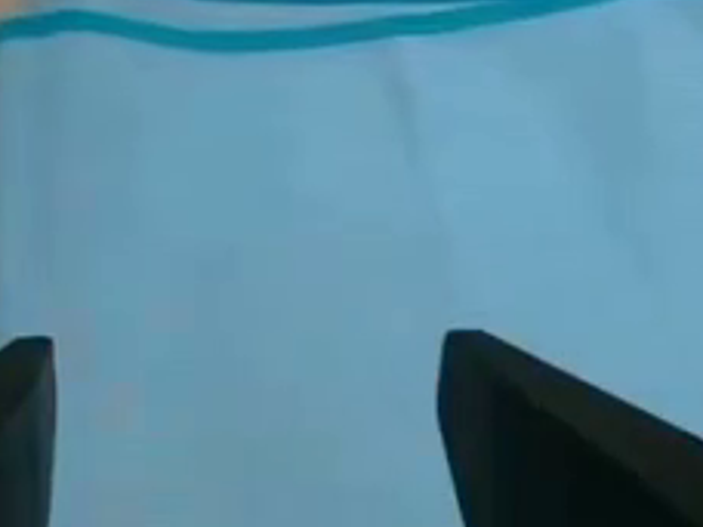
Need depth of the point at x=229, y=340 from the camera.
0.224 meters.
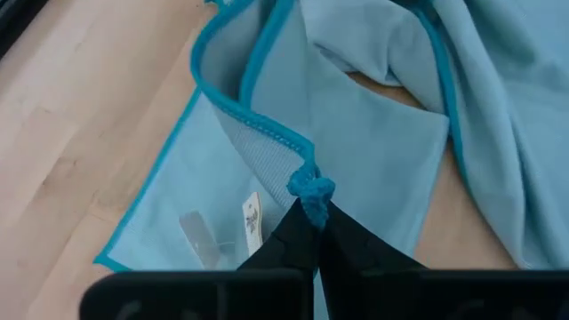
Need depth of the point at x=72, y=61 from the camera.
0.255 meters.
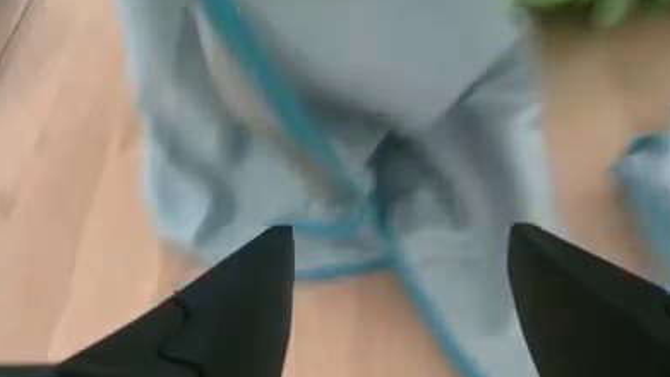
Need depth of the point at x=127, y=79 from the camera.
0.348 meters.
